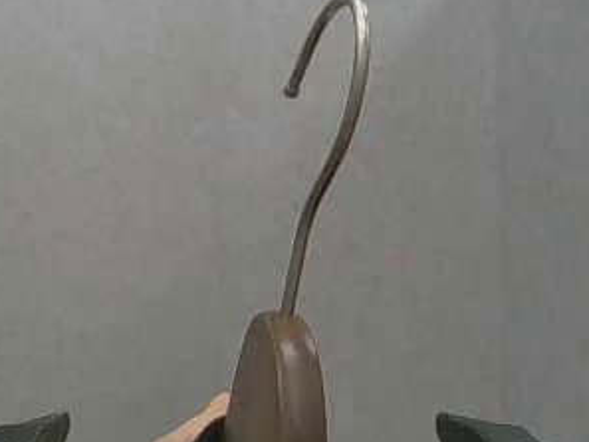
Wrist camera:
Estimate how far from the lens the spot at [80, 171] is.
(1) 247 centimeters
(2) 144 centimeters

2

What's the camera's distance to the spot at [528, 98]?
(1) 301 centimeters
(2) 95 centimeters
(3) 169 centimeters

3

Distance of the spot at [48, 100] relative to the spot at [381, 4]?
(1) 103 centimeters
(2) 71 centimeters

2

